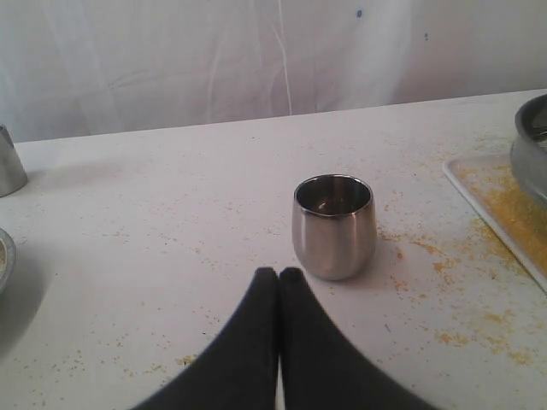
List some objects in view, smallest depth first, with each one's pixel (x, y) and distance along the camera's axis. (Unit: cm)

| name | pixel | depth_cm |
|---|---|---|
| stainless steel cup | [334, 231] | 33.5 |
| white cutting board | [483, 180] | 49.9 |

